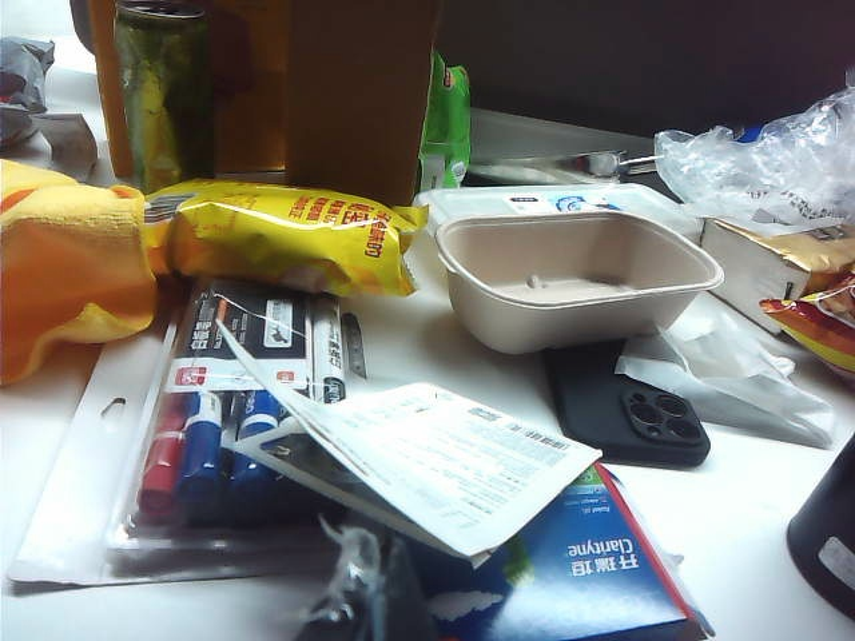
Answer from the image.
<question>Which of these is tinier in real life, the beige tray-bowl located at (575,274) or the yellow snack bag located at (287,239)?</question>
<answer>The yellow snack bag.</answer>
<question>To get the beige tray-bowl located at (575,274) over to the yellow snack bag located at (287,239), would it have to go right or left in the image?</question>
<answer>Left.</answer>
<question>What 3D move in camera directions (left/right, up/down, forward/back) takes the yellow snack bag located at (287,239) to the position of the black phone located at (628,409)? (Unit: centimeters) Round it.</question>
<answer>19 cm to the right; 9 cm down; 1 cm forward.</answer>
